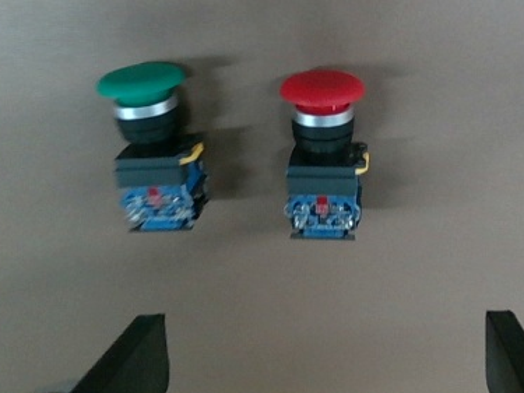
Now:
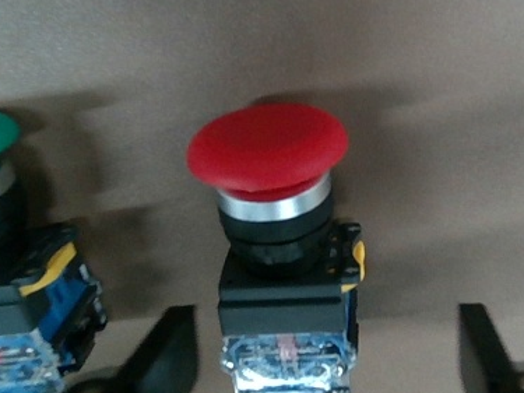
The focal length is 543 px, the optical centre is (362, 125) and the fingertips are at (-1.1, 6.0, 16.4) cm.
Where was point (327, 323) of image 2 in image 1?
[345, 190]
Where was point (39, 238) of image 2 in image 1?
[184, 139]
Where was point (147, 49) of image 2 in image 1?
[254, 35]
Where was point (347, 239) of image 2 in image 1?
[359, 150]
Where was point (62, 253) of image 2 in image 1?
[198, 146]
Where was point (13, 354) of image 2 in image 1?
[169, 198]
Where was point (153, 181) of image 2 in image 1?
[249, 112]
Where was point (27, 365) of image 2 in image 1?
[175, 206]
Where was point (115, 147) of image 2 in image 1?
[230, 90]
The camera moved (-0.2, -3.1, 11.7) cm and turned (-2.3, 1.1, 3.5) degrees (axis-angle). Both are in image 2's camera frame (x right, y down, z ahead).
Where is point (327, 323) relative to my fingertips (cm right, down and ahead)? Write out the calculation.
Same point in image 1: (345, 190)
Lens distortion: small
Without the rotation = (345, 190) rotated by (2.3, -1.1, -3.5) degrees = (338, 169)
Parallax in y = 169 - 323 = -154 px
Pixels from centre = 169 - 125 = 44 px
Depth = (focal length · move down - pixels from centre · move ahead) / parallax = (543 · (-3.1) - 44 · 11.7) / (-154) = (-1683.3 - 514.8) / (-154) = -2198.1 / (-154) = 14.3 cm
Right of the camera = (x - centre x) · depth / focal length = (327 - 362) · 14.3 / 543 = -0.9 cm
Down from the camera = (y - centre y) · depth / focal length = (323 - 125) · 14.3 / 543 = 5.2 cm
Offset = (right, down, depth) - fingertips = (-0.9, 5.2, 14.3) - (-1.1, 6.0, 16.4) = (0.2, -0.8, -2.1) cm
Between the fingers? yes
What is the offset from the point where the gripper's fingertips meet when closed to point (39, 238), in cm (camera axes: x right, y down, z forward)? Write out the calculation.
Same point in image 1: (184, 139)
Lens distortion: small
Without the rotation = (184, 139) rotated by (2.3, -1.1, -3.5) degrees = (173, 128)
Parallax in x = 173 - 39 = 134 px
Pixels from centre = 173 - 362 = -189 px
Depth = (focal length · move right - pixels from centre · move ahead) / parallax = (543 · (-0.2) - (-189) · 11.7) / 134 = (-108.6 - (-2211.3)) / 134 = 2102.7 / 134 = 15.7 cm
Right of the camera = (x - centre x) · depth / focal length = (39 - 362) · 15.7 / 543 = -9.3 cm
Down from the camera = (y - centre y) · depth / focal length = (238 - 125) · 15.7 / 543 = 3.3 cm
Offset = (right, down, depth) - fingertips = (-9.3, 3.3, 15.7) - (-1.1, 6.0, 16.4) = (-8.2, -2.7, -0.7) cm
Between the fingers? no
